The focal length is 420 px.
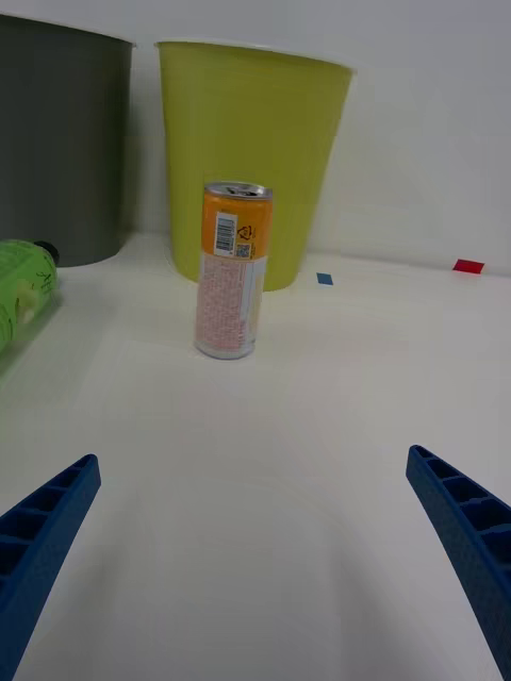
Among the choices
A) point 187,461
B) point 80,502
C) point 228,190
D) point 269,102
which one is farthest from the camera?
point 269,102

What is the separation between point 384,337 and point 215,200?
22.9cm

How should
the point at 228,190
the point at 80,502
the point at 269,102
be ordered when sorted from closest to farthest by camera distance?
the point at 80,502 → the point at 228,190 → the point at 269,102

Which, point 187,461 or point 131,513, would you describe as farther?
point 187,461

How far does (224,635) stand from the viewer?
0.173 m

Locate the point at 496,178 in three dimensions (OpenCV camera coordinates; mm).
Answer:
(335, -226, 571)

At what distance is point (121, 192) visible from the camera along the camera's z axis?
19.98 inches

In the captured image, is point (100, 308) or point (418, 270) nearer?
point (100, 308)

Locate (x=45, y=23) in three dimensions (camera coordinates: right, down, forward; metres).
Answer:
(-0.174, -0.266, 0.346)

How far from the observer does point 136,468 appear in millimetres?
242

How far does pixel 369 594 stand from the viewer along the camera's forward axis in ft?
0.640

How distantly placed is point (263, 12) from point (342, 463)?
0.502 meters

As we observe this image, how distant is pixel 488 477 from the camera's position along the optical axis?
0.887ft

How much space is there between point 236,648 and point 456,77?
618 millimetres

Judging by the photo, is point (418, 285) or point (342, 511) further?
point (418, 285)

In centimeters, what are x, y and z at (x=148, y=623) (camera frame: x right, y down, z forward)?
(-4.4, 11.8, 17.3)

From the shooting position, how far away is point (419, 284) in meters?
0.573

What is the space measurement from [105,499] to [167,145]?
358 millimetres

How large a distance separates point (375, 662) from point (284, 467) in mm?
107

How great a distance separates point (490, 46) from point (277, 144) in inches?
12.71

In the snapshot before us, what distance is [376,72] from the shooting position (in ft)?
1.657

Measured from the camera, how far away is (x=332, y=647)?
0.174 metres

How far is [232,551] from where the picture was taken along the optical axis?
0.674 ft
